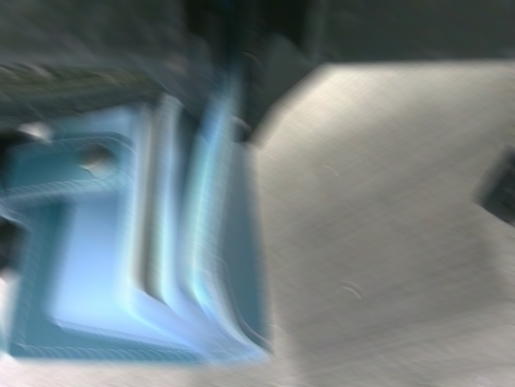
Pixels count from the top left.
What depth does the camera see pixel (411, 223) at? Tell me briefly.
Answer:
About 166 millimetres.
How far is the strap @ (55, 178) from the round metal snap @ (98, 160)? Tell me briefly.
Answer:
Best guess: 14 millimetres.
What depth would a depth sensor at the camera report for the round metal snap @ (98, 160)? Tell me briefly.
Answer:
123 millimetres or so.
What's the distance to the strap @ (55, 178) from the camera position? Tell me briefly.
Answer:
122 millimetres, roughly.
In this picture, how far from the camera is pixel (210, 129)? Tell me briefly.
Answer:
That's 98 millimetres.
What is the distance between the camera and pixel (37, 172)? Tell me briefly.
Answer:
123 millimetres.
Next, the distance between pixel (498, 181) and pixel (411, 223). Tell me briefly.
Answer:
Just about 44 millimetres.
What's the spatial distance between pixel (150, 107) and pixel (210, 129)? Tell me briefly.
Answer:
My estimate is 29 millimetres.
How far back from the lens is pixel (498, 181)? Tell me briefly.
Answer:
It's roughly 126 millimetres from the lens.
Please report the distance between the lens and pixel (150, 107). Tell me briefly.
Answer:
That's 118 millimetres.
